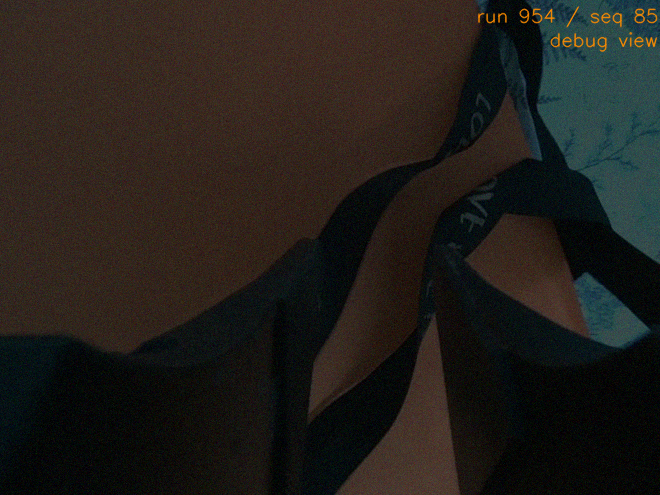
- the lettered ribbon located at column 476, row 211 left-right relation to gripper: Right.
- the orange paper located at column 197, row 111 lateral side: Left.
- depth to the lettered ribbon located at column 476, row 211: 0.191 metres.
